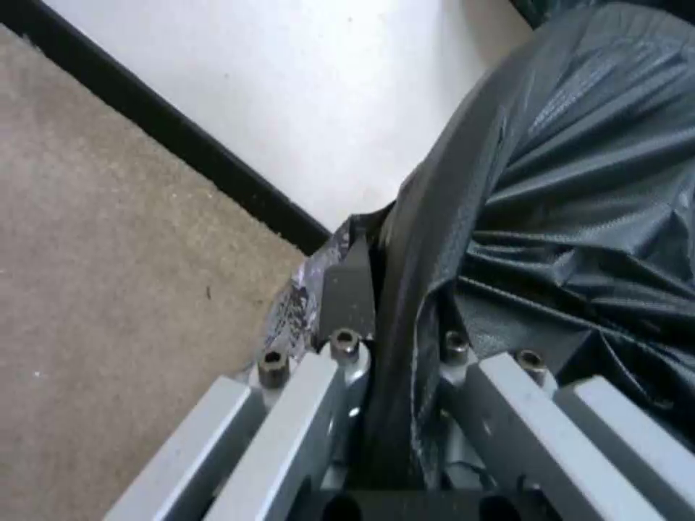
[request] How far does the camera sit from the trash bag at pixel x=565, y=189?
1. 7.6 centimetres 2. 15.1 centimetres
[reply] 2
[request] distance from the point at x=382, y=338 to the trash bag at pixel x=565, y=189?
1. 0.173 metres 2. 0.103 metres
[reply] 2
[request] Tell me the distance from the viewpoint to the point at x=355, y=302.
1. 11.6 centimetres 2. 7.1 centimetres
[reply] 1
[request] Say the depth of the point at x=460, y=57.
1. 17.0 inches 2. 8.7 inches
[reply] 1
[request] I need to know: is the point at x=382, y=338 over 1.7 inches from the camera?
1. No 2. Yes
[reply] 2
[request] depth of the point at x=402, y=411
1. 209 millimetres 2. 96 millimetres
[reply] 2
